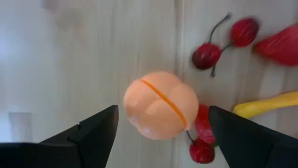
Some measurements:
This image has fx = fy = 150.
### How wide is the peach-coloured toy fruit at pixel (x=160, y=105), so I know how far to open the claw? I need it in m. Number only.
0.053

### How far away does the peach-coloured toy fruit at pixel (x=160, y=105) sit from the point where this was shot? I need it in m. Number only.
0.100

